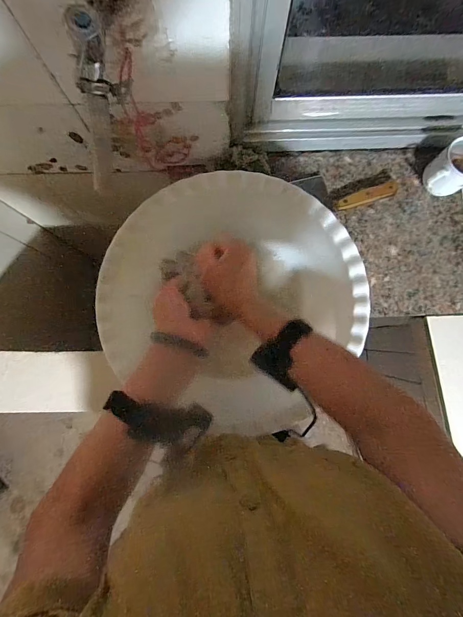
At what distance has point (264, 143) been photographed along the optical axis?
23.00 inches

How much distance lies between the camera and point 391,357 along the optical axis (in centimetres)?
68.4

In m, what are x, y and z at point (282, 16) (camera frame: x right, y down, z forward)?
(0.065, -0.372, 0.401)

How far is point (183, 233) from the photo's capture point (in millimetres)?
498

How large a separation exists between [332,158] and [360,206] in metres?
0.112

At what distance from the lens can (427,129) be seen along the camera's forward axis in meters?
0.622

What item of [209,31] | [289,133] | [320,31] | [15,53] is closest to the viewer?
[209,31]

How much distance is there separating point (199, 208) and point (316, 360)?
0.294 m

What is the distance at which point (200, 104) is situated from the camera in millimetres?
468

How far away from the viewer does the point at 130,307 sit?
18.40 inches

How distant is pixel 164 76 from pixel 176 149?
14.7 cm

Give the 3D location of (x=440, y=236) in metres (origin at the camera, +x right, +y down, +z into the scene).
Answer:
(0.399, -0.137, 0.600)

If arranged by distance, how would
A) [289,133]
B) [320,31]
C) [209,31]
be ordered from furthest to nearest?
[320,31]
[289,133]
[209,31]

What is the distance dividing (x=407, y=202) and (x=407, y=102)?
0.171m

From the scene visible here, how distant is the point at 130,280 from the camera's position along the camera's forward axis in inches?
18.41

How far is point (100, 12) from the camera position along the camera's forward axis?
330 millimetres

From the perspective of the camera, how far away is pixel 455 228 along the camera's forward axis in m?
0.604

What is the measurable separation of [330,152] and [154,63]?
36.9 centimetres

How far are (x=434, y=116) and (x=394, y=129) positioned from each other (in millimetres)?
75

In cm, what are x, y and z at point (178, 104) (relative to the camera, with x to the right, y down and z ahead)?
(-7.9, -30.2, 46.6)

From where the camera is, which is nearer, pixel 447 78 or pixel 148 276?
pixel 148 276

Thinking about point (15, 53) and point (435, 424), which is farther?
point (435, 424)
